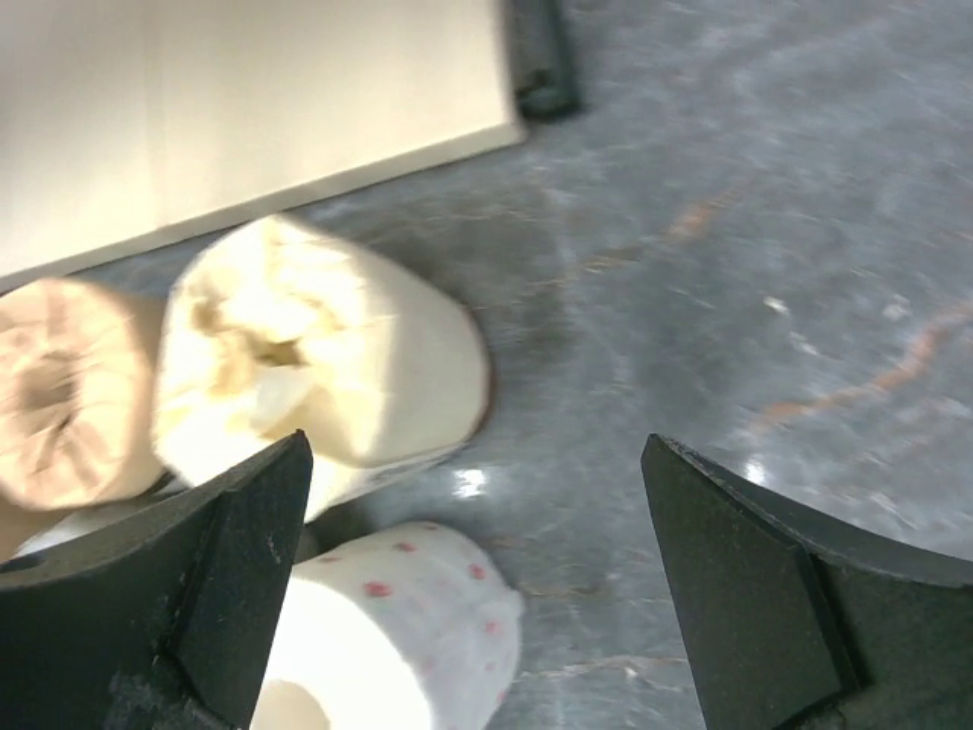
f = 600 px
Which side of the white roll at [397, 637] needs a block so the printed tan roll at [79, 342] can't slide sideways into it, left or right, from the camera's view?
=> left
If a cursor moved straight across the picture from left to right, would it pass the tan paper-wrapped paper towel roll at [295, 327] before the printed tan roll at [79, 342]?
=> no
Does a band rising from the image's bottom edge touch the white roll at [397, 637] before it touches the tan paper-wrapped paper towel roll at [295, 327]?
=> yes
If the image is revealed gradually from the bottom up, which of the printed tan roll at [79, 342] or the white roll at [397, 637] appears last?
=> the printed tan roll
